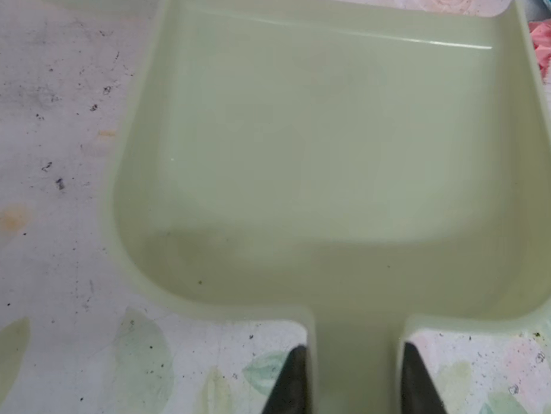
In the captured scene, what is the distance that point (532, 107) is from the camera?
114mm

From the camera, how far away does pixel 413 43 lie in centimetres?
14.0

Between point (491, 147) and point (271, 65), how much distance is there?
0.266 ft

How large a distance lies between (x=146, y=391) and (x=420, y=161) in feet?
0.545

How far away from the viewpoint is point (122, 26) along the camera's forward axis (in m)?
0.249

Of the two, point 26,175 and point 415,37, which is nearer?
point 415,37

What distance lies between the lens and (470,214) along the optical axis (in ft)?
0.392

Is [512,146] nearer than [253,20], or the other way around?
[512,146]

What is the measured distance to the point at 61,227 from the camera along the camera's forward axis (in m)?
0.227

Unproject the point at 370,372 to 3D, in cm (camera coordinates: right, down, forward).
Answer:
(2.0, 3.1, 8.6)

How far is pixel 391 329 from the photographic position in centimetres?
8.8

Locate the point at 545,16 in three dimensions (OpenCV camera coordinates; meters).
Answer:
(0.225, -0.147, 0.282)

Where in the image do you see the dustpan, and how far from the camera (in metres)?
(340, 145), 0.130 metres

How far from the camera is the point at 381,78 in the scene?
136 mm

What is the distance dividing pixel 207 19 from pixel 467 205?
10.8 cm

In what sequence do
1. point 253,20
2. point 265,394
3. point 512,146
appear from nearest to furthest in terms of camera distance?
1. point 512,146
2. point 253,20
3. point 265,394

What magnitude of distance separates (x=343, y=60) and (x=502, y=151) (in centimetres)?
6.3

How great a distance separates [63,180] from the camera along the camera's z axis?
23.1 centimetres
